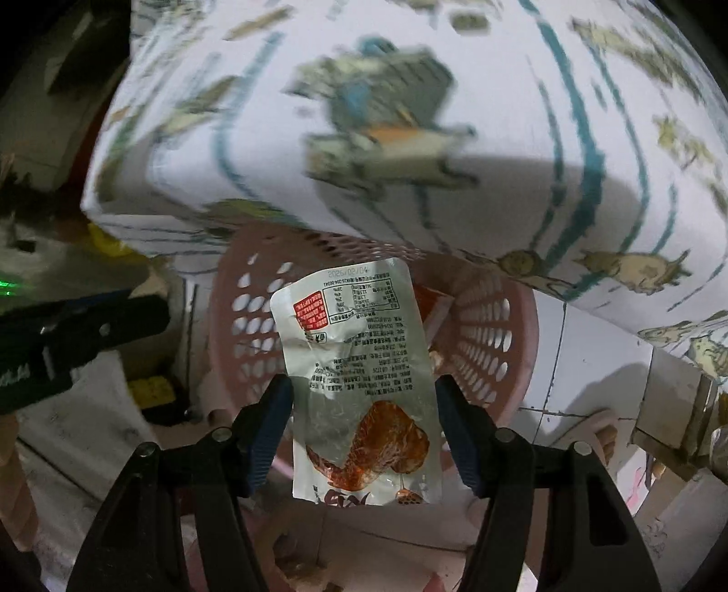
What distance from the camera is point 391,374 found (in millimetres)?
113

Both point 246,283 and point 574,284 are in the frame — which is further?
point 246,283

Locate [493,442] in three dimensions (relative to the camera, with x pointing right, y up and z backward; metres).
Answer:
(0.038, -0.040, -0.069)

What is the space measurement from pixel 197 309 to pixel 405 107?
0.52 m

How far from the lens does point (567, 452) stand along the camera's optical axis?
0.06m

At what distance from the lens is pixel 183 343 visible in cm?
44.9

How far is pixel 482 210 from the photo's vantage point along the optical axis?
0.07 metres

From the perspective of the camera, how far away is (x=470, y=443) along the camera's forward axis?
72 mm

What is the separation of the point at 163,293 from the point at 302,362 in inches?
3.08

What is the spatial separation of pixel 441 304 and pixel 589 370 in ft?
0.86

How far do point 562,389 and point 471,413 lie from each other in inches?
13.95

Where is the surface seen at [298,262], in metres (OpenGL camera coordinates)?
(-0.067, 0.045, -0.281)

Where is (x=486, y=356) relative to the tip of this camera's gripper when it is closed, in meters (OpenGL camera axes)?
(0.103, -0.005, -0.090)

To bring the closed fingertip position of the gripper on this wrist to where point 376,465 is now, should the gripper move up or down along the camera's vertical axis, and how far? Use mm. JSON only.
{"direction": "down", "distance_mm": 27}

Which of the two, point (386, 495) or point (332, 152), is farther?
point (386, 495)

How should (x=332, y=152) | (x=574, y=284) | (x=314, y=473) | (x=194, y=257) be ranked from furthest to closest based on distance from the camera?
(x=194, y=257) → (x=314, y=473) → (x=574, y=284) → (x=332, y=152)

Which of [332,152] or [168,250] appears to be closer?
[332,152]

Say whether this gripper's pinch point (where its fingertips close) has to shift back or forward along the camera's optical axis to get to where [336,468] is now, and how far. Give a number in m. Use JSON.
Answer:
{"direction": "back", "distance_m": 0.028}

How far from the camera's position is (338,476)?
0.10 metres

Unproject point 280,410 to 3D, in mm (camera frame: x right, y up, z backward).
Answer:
(-31, -39, -96)

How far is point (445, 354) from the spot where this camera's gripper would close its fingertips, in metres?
0.25

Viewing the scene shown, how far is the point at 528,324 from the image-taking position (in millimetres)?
146

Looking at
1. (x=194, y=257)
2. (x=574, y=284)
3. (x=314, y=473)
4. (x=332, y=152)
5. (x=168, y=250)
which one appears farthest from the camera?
(x=194, y=257)

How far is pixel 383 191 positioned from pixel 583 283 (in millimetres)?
79

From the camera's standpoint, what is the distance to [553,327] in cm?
32.8

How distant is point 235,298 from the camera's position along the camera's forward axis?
0.746 feet

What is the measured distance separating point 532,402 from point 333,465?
1.156ft
